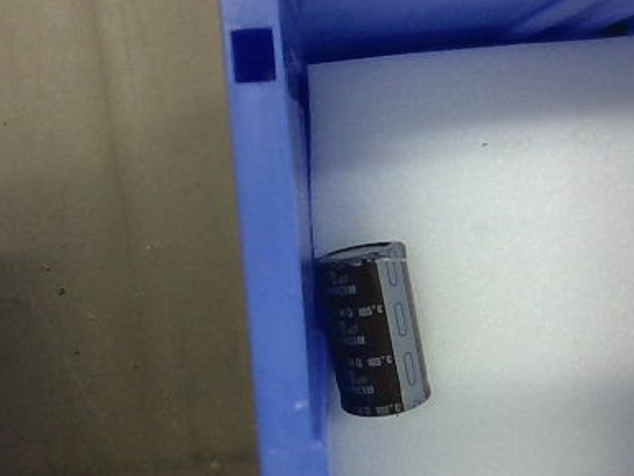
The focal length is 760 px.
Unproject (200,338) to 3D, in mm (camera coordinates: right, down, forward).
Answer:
(-46, 39, 297)

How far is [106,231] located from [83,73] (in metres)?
0.060

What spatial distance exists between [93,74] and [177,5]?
4.1cm

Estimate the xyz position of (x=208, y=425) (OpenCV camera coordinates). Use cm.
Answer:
(-4.3, 7.5, 30.3)

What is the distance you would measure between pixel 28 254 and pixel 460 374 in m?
0.169

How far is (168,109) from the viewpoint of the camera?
285 millimetres

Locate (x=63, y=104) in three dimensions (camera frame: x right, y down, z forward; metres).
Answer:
(-0.095, -0.050, 0.285)

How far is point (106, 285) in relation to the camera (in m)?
0.295

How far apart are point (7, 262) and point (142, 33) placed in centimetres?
10.2

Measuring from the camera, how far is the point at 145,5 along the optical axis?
11.01 inches

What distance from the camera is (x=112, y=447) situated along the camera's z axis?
11.94 inches

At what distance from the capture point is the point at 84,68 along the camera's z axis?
0.283m

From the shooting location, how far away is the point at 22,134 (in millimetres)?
286

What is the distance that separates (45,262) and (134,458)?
0.283 feet

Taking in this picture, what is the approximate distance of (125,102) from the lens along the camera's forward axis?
285 millimetres

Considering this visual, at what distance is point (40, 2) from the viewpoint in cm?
27.9

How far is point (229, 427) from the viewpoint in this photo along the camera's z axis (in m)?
0.303

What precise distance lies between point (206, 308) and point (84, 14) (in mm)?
119
